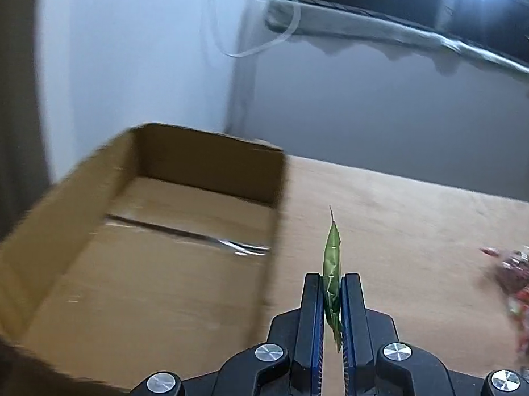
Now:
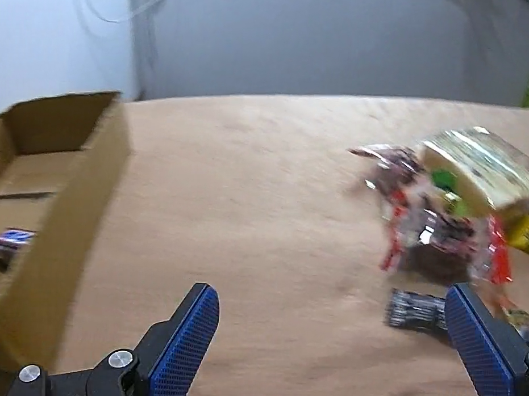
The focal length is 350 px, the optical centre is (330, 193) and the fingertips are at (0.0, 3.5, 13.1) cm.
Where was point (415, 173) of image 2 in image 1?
out of view
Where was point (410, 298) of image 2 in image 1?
out of view
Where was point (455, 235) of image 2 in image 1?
out of view
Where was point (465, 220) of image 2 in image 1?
out of view
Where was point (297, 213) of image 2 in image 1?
[443, 299]
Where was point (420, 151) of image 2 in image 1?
[528, 255]
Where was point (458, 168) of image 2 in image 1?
out of view
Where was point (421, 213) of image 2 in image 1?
out of view
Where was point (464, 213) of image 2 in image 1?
out of view
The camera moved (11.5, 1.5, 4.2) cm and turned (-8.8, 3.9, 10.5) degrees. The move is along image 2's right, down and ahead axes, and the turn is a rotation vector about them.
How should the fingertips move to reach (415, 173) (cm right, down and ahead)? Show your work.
Same point in image 1: out of view, so can't triangulate
Depth by eye ≈ 26.3 cm
Right of the camera = (x - centre x) * depth / focal length = (415 - 330) * 26.3 / 350 = 6.4 cm
Down from the camera = (y - centre y) * depth / focal length = (173 - 193) * 26.3 / 350 = -1.5 cm
From the fingertips = (right, down, depth) - fingertips = (6.4, -1.5, 26.3) - (0.0, 3.5, 13.1) = (6.4, -5.0, 13.2) cm
Between the fingers? no
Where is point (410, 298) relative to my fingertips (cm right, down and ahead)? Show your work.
Same point in image 1: out of view, so can't triangulate
Depth by eye ≈ 19.7 cm
Right of the camera ≈ 4.7 cm
Down from the camera ≈ 6.2 cm
From the fingertips = (right, down, depth) - fingertips = (4.7, 6.2, 19.7) - (0.0, 3.5, 13.1) = (4.7, 2.7, 6.6) cm
Between the fingers? no
